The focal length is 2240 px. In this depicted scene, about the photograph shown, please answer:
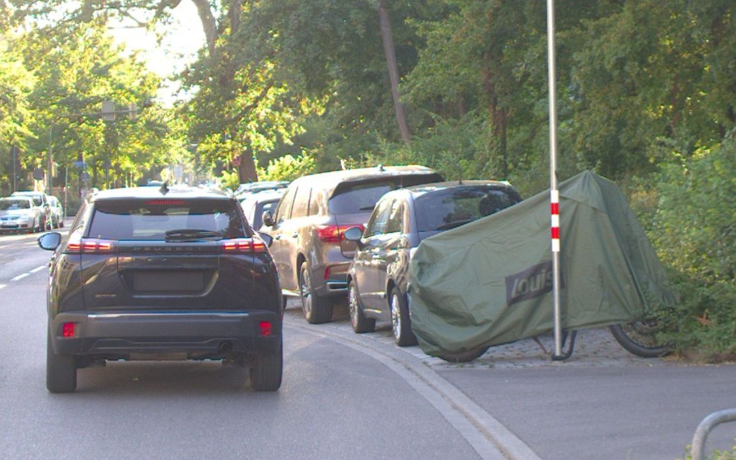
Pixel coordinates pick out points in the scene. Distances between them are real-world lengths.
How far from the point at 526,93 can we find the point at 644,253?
15364mm

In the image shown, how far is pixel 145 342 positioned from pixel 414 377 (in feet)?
11.0

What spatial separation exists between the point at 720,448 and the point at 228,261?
440cm

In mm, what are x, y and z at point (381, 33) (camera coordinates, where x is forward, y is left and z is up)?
(47186, -278, 4108)

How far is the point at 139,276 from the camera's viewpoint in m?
15.8

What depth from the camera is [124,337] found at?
621 inches

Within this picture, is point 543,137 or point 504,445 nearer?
point 504,445

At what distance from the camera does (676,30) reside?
26575 mm

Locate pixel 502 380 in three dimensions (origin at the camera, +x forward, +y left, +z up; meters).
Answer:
(17.58, -1.05, -1.17)

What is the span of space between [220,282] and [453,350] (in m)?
3.56

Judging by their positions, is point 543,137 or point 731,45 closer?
point 731,45

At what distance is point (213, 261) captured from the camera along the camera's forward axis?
52.0 feet

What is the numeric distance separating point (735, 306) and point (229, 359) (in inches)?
179

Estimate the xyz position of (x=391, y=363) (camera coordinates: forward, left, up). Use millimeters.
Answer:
(19815, -205, -1169)

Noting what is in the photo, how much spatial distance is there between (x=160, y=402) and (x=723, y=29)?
418 inches

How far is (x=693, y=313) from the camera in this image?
60.5 feet

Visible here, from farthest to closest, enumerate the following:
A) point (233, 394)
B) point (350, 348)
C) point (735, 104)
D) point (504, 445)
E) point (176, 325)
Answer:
point (735, 104)
point (350, 348)
point (233, 394)
point (176, 325)
point (504, 445)

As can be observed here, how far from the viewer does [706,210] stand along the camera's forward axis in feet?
63.3

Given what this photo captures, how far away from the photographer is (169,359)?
15.9 meters

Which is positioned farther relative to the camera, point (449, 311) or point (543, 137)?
point (543, 137)

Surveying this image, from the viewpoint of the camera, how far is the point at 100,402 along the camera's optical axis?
16156mm

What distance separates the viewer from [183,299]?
619 inches

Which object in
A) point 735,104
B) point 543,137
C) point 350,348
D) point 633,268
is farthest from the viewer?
point 543,137
